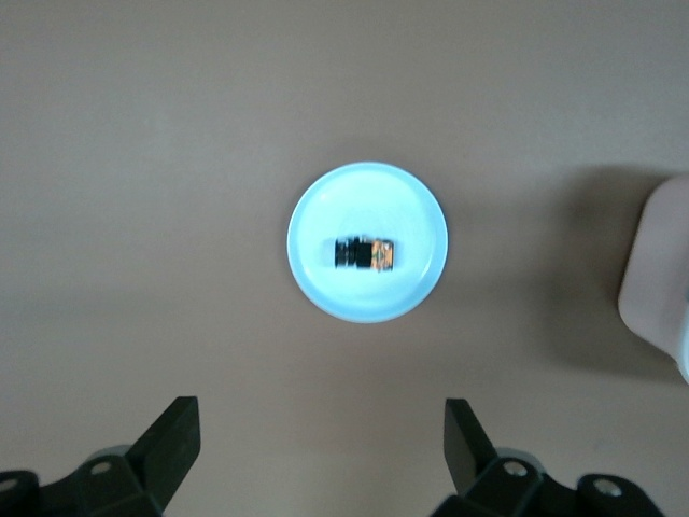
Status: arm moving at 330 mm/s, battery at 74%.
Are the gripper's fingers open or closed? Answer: The gripper's fingers are open, with a wide gap between them.
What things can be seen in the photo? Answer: A light blue plate with a small black and copper-coloured item on it, part of a pale rounded object at the right, and two black gripper fingers.
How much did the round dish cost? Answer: Can't tell from the photo.
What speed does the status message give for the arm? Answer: 330 mm/s
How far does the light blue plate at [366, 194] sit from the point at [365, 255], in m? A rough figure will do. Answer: 0.07 meters
